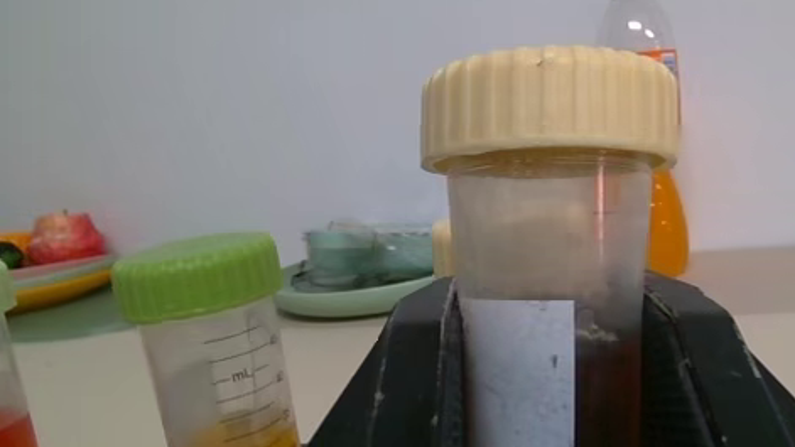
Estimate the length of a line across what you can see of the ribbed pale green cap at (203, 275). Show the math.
Actual span ≈ 3.3 cm
Edges: (114, 293), (276, 261)
Span in the image = √((276 − 114)² + (293 − 261)²) = 165 px
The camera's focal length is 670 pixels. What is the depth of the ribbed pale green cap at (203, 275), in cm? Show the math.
Distance = focal length × actual span ÷ span in the image = 670 × 3.3 ÷ 165 = 13.4 cm
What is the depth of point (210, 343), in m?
0.14
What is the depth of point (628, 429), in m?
0.08
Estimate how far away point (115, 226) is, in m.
0.78
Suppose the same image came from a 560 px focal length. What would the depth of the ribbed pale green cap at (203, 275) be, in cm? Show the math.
Distance = focal length × actual span ÷ span in the image = 560 × 3.3 ÷ 165 = 11.2 cm
